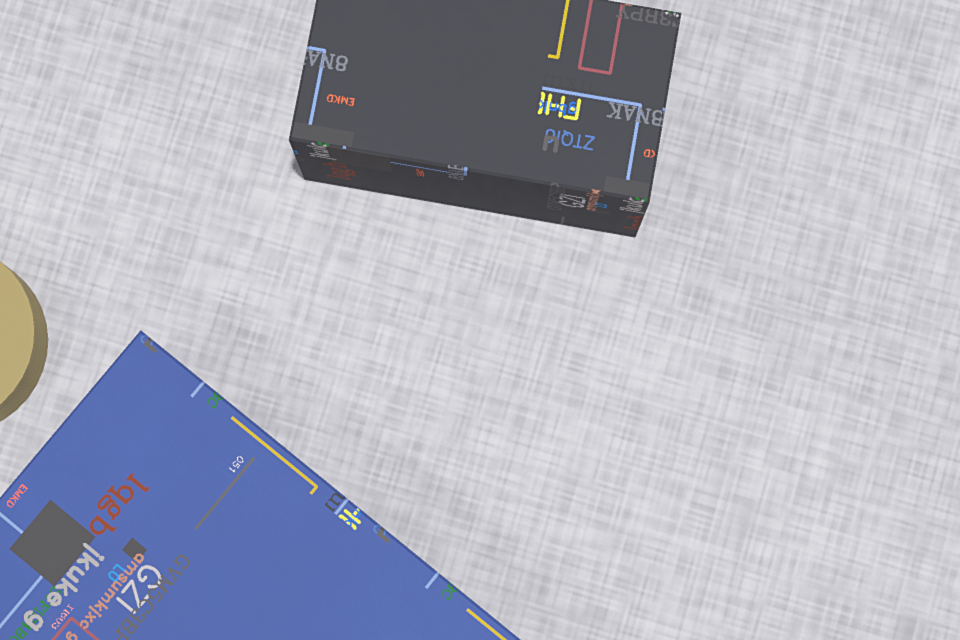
Input: What's the depth to point <138, 442>?
Output: Around 54.7 centimetres.
Input: How far does the camera sit from the box located at <490, 104>?
Output: Around 54.7 centimetres.
Input: From this vantage point, how far off is point <512, 29>?
Output: Around 55.1 centimetres.
Input: Quick check: how far is point <409, 597> from the box located at <490, 104>?
Output: Around 13.7 centimetres.
